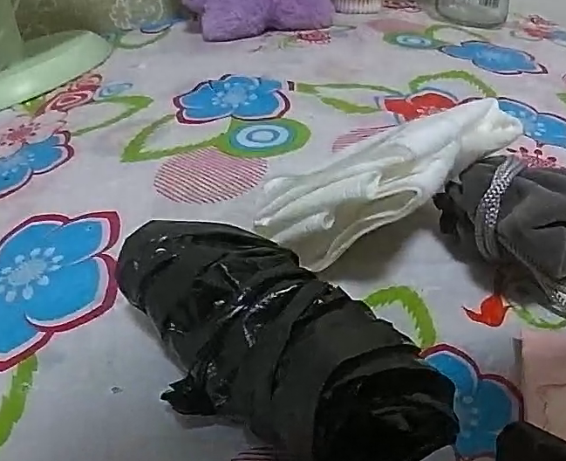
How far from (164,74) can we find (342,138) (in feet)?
0.589

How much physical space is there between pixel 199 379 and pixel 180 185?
126mm

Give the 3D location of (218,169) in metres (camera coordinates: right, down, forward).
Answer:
(-0.030, -0.029, 0.254)

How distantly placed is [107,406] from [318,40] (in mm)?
366

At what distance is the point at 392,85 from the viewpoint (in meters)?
0.338

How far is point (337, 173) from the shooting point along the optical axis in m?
0.151

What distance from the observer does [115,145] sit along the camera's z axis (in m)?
0.292

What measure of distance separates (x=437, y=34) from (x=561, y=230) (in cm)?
35.7

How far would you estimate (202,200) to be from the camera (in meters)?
0.232

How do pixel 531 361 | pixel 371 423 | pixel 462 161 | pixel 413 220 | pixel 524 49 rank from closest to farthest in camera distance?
pixel 371 423
pixel 531 361
pixel 462 161
pixel 413 220
pixel 524 49

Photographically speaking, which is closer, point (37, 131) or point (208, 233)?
point (208, 233)

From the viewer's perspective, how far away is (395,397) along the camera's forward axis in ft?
0.336

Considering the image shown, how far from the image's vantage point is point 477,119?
0.175m

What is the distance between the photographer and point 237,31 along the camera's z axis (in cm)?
44.6

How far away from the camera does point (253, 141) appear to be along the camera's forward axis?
27.6cm

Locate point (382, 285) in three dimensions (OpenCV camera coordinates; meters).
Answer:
(0.034, 0.018, 0.180)

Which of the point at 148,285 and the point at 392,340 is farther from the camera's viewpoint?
the point at 148,285

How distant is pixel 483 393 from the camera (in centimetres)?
14.2

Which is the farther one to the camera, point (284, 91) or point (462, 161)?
point (284, 91)

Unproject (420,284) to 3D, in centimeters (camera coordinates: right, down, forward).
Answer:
(4.7, 1.7, 18.0)

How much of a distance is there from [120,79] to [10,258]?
0.224 metres

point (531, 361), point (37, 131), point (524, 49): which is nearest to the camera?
point (531, 361)

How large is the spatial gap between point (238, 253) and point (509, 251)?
3.27 inches
